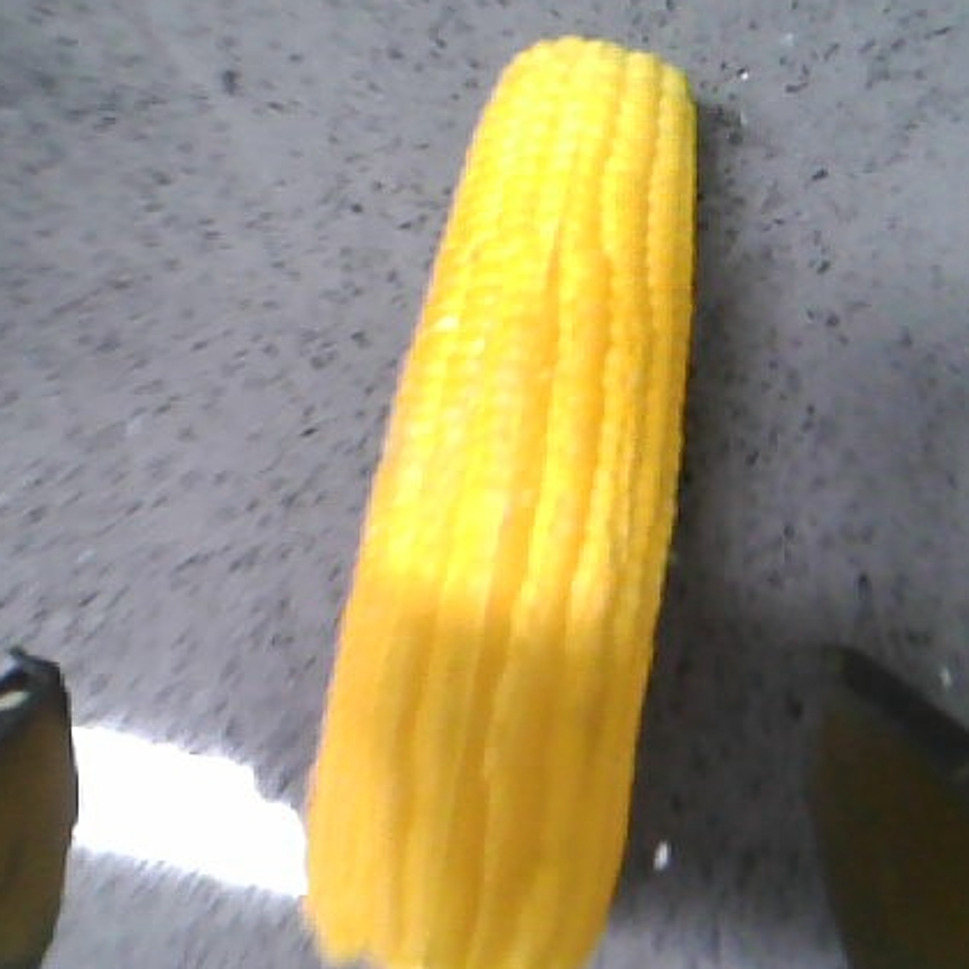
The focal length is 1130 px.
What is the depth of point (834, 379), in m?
0.219
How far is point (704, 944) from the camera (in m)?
0.202
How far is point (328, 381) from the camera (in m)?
0.225
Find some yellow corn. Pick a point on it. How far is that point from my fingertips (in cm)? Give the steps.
Where the fingertips would meet: pixel (444, 735), depth ≈ 11.7 cm
Yellow corn: pixel (467, 822), depth ≈ 16.3 cm
Ahead = object depth - fingertip depth = 16.3 - 11.7 = 4.6 cm
Right of the fingertips ≈ 0.3 cm
Down from the fingertips ≈ 2.5 cm
Distance = √(ahead² + right² + down²) = √(4.6² + 0.3² + 2.5²) = 5.2 cm
